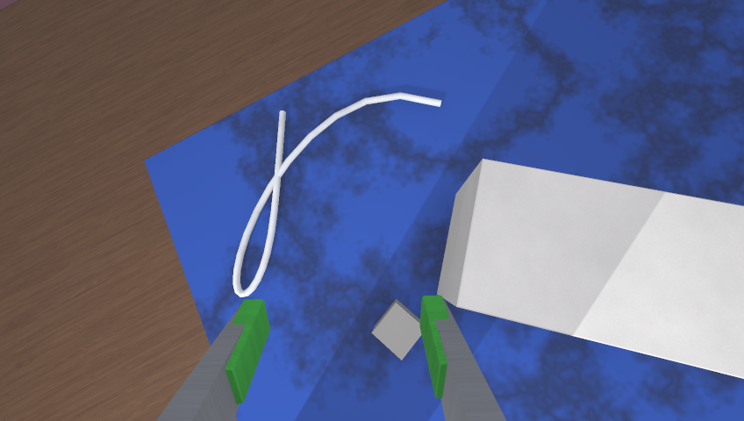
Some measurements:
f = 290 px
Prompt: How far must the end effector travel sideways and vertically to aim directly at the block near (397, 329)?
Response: right by 3.5 cm / down by 9.8 cm

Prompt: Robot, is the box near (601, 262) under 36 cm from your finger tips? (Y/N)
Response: Y

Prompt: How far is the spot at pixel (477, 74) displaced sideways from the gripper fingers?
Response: right by 13.0 cm

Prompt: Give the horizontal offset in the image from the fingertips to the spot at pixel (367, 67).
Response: right by 1.2 cm

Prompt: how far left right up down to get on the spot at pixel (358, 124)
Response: right by 0.2 cm / up by 4.1 cm

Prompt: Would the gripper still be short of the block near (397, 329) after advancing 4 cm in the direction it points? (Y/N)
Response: Y

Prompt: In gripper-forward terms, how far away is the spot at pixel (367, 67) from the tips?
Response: 26.9 cm

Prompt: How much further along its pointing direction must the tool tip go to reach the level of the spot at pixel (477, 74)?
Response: 24.8 cm

